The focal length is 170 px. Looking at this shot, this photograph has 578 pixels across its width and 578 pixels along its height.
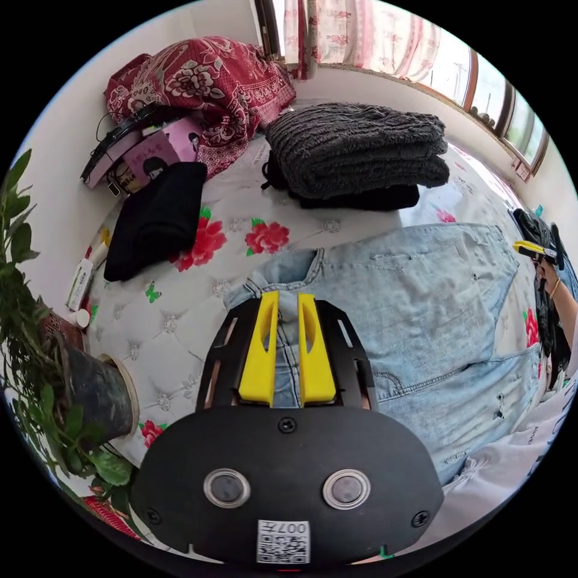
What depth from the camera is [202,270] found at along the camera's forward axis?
29.4cm

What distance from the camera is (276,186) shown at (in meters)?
0.352

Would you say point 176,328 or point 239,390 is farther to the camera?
point 176,328

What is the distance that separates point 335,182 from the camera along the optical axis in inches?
9.16

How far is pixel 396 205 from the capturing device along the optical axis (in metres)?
0.296

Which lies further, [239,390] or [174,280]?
[174,280]

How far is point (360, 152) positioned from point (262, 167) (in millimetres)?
310

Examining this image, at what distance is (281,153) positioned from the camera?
214 millimetres

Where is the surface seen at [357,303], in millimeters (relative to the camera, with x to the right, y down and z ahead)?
(104, 14, 251)

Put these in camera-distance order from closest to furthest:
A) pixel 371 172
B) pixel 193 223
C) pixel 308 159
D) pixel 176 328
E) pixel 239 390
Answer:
pixel 239 390
pixel 308 159
pixel 371 172
pixel 176 328
pixel 193 223

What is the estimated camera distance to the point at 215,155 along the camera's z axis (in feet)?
1.412

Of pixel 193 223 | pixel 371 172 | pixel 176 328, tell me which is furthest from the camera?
pixel 193 223

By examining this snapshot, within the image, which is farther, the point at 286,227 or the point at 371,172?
the point at 286,227

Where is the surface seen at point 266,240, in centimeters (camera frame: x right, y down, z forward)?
(-4.5, -10.0, 30.6)

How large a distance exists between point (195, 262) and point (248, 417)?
324mm

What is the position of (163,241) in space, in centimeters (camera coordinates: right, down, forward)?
(-23.9, -10.0, 25.7)

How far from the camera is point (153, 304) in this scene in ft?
0.917

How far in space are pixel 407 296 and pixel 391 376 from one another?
13.2 cm

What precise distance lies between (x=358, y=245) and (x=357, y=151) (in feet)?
0.524

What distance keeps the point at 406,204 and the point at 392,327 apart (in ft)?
0.883

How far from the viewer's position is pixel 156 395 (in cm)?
21.9

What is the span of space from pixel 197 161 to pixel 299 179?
1.315 ft

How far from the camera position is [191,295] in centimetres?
27.8
